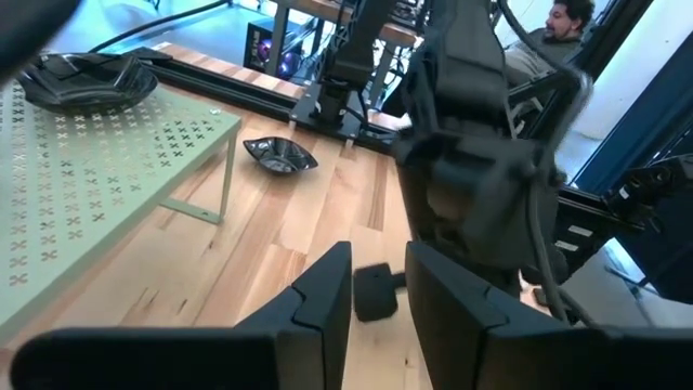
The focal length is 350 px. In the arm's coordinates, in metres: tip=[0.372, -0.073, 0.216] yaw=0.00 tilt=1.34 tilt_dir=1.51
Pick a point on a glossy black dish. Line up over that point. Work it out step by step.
Glossy black dish: at (90, 81)
Spot straight below the gripper: below the picture
Offset right in the picture ≈ -0.201 m
Offset up in the picture ≈ 0.186 m
Picture right, in the arm's axes = (cos(yaw), sin(yaw)) = (cos(0.00), sin(0.00)) = (1.000, 0.000)
Picture up, in the arm's axes = (-sin(yaw), cos(yaw)) = (0.000, 1.000)
Move = offset right × picture right + offset up × picture up = -0.201 × (1.000, 0.000) + 0.186 × (0.000, 1.000) = (-0.201, 0.186) m
Goal = tip + move = (0.372, -0.073) + (-0.201, 0.186) = (0.171, 0.113) m
Length of the move = √((-0.201)² + 0.186²) = 0.274 m
Lined up before moving (within 0.02 m)? 0.274 ≥ 0.02, so no
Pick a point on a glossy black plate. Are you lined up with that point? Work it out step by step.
Glossy black plate: at (279, 155)
Spot straight below the gripper: below the picture
Offset right in the picture ≈ -0.072 m
Offset up in the picture ≈ 0.384 m
Picture right, in the arm's axes = (cos(yaw), sin(yaw)) = (cos(0.00), sin(0.00)) = (1.000, 0.000)
Picture up, in the arm's axes = (-sin(yaw), cos(yaw)) = (0.000, 1.000)
Move = offset right × picture right + offset up × picture up = -0.072 × (1.000, 0.000) + 0.384 × (0.000, 1.000) = (-0.072, 0.384) m
Goal = tip + move = (0.372, -0.073) + (-0.072, 0.384) = (0.300, 0.311) m
Length of the move = √((-0.072)² + 0.384²) = 0.391 m
Lined up (within 0.02 m)? 0.391 ≥ 0.02, so no
